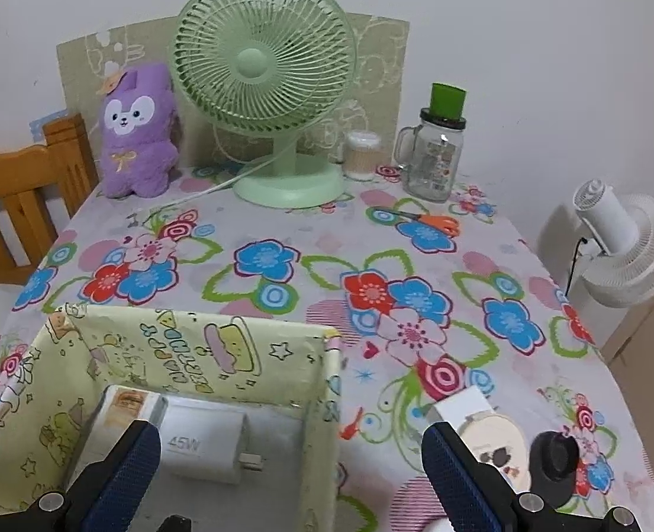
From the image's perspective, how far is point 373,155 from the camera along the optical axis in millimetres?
583

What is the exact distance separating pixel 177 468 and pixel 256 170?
1.476ft

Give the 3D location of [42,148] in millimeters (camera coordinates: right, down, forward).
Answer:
(-498, -241, 490)

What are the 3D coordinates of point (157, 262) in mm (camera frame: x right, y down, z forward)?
(-196, -9, 395)

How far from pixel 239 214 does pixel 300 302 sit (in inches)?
7.58

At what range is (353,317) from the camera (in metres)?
0.35

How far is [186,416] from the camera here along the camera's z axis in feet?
0.71

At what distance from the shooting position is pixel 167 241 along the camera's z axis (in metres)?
0.43

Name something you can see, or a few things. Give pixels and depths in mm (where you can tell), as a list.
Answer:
- green fan (267, 70): 352 mm
- white fan (625, 244)
- yellow cartoon-print box (205, 345): 214 mm
- purple plush (137, 129): 472 mm
- white cube plug (462, 404): 253 mm
- round beige compact (498, 449): 223 mm

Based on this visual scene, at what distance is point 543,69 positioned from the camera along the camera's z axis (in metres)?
0.56

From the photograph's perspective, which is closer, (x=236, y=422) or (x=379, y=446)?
(x=236, y=422)

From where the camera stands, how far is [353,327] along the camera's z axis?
1.112 ft

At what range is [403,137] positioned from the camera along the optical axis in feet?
2.08

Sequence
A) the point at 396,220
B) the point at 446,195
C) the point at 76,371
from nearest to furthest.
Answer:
the point at 76,371
the point at 396,220
the point at 446,195

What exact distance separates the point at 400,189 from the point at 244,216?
26.2 cm

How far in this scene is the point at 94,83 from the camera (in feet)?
1.59

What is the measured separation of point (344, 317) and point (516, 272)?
261 millimetres

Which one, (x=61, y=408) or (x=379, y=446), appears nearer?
(x=61, y=408)
